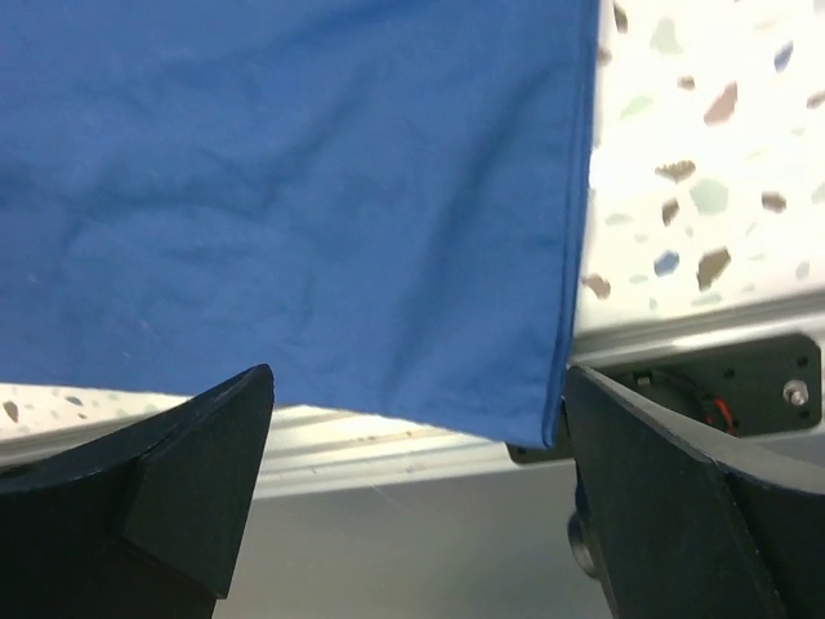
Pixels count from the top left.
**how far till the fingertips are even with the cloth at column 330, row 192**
6.9 in

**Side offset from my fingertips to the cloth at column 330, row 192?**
Left 2.2 in

